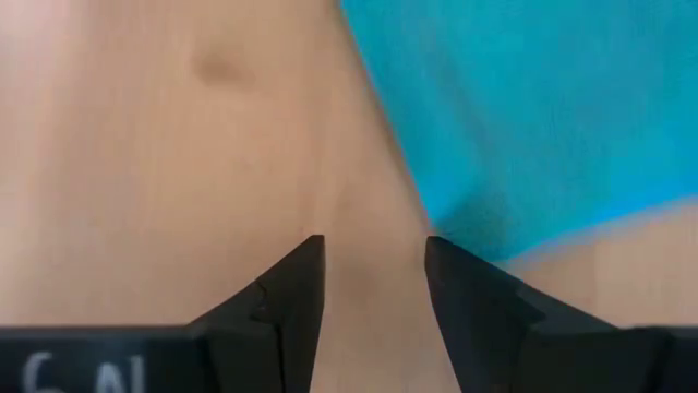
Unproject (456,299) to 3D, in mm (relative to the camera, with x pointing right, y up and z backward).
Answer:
(26, -25, -84)

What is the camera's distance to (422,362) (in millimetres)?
110

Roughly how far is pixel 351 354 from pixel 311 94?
0.086m

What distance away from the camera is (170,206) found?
11.8cm

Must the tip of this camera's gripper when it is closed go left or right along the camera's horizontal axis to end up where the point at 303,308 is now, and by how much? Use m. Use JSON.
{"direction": "left", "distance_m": 0.020}

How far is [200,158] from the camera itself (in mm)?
120

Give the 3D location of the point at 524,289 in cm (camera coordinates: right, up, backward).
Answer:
(3.6, -1.9, -7.2)

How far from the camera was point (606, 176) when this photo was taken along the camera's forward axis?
112 mm

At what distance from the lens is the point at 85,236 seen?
0.117m

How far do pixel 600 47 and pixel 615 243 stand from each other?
6.4 cm

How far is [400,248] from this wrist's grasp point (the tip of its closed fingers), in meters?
0.009

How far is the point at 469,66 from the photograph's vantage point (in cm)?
11.6

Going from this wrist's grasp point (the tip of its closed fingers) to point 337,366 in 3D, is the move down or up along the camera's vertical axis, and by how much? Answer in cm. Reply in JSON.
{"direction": "down", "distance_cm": 3.5}

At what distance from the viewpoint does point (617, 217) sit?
0.362 ft

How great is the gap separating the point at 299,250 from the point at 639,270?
0.343 ft

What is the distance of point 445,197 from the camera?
112 millimetres

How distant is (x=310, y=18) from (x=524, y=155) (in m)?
0.088

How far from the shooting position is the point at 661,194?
11.1 cm

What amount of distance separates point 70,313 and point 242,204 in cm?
6.5

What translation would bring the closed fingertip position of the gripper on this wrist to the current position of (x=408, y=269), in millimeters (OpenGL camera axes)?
(9, -5, -5)

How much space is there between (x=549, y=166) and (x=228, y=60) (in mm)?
114

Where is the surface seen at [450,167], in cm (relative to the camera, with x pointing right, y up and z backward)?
(3.3, 0.9, -11.3)
